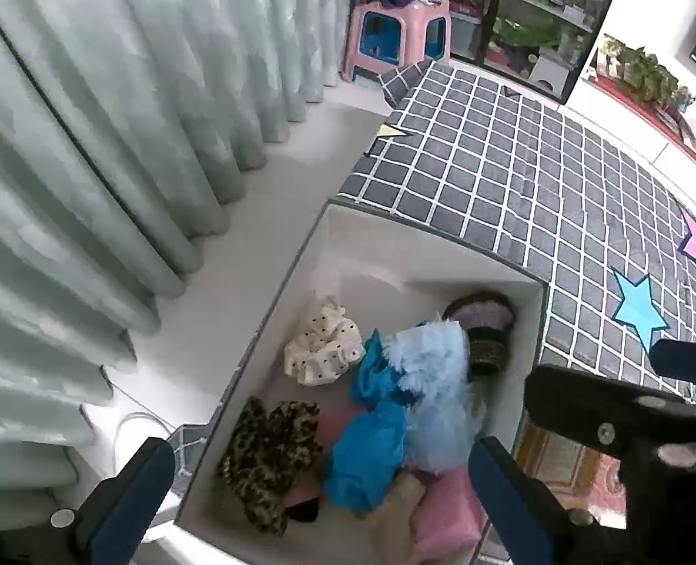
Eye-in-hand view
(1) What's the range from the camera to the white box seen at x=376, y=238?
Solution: approximately 32.6 cm
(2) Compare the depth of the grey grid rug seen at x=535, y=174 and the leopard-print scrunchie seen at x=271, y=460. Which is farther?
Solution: the grey grid rug
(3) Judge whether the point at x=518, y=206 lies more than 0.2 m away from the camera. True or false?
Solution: true
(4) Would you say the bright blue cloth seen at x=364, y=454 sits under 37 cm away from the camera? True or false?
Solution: true
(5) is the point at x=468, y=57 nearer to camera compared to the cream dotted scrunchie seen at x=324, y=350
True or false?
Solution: false
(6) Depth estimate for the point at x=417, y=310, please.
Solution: approximately 35.7 cm
